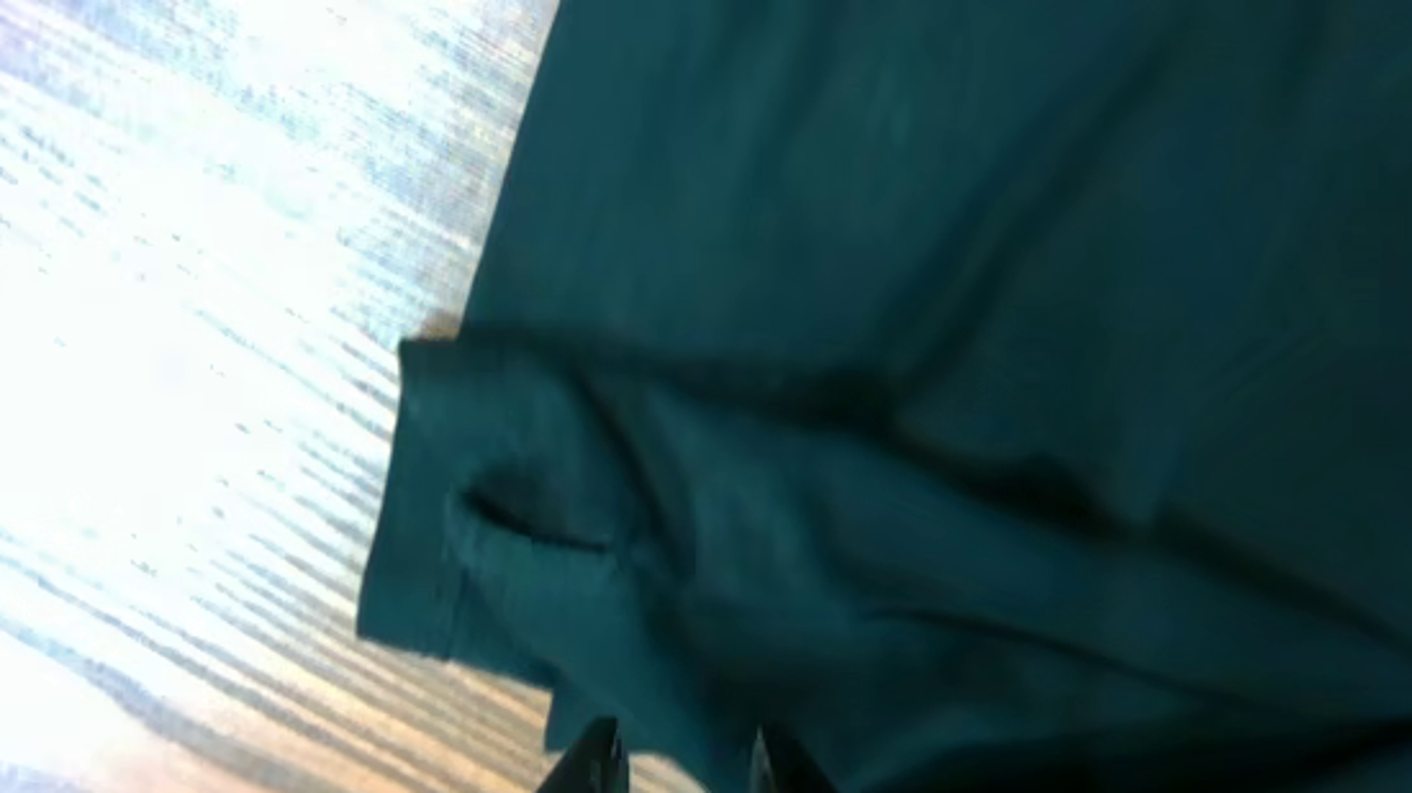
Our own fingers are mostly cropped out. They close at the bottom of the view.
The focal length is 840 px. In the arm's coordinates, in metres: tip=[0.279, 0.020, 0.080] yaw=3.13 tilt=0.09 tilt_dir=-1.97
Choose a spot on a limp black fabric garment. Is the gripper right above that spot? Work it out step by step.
Limp black fabric garment: pixel (956, 437)
Where the gripper would land: (679, 468)
Error right in the picture ≈ 0.060 m
Error up in the picture ≈ 0.007 m
Picture right, in the arm's axes = (cos(yaw), sin(yaw)) = (cos(3.13), sin(3.13)) = (-1.000, 0.012)
Picture up, in the arm's axes = (-sin(yaw), cos(yaw)) = (-0.012, -1.000)
Move = error right × picture right + error up × picture up = 0.060 × (-1.000, 0.012) + 0.007 × (-0.012, -1.000) = (-0.060, -0.006) m
New position = tip + move = (0.279, 0.020) + (-0.060, -0.006) = (0.219, 0.014) m
Distance to move = √((-0.060)² + (-0.006)²) = 0.060 m
Lined up (within 0.02 m)? 0.060 ≥ 0.02, so no
